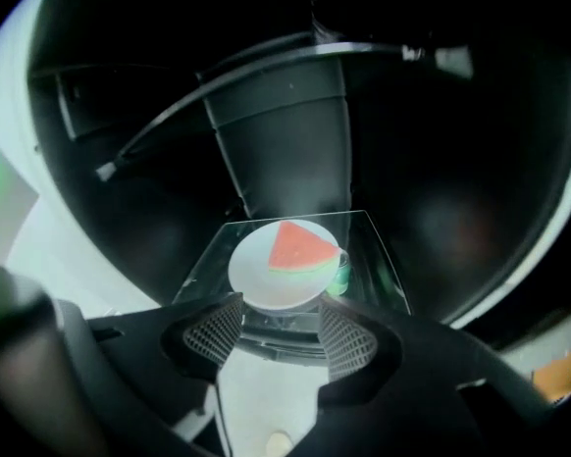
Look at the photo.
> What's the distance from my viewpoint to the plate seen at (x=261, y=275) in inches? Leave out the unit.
7.1
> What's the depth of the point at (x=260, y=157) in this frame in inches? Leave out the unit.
11.9
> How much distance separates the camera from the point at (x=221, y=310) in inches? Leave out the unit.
3.0
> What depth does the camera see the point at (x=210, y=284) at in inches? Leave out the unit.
9.9
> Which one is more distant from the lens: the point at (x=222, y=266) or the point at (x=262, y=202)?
point at (x=262, y=202)
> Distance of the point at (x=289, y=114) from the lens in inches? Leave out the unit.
9.6
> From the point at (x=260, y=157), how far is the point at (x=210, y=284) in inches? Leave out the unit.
11.0
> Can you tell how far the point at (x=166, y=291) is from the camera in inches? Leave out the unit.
6.9
